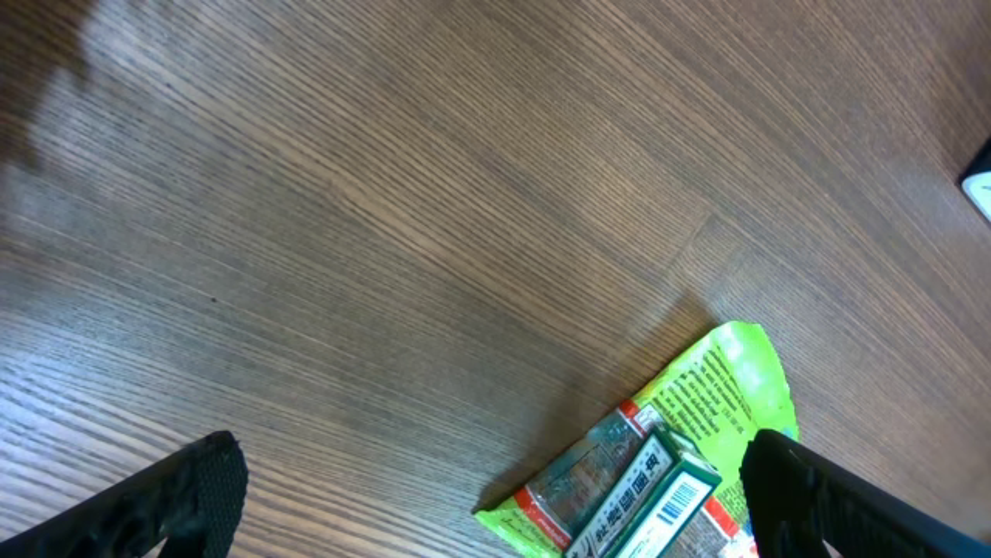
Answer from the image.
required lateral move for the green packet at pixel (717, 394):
Right
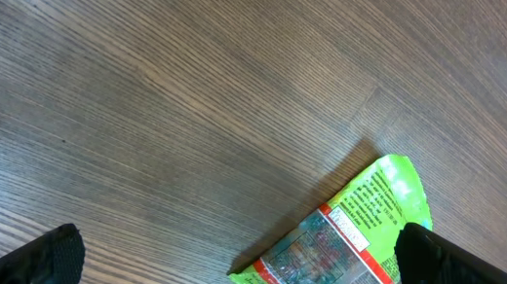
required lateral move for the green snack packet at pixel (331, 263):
Right
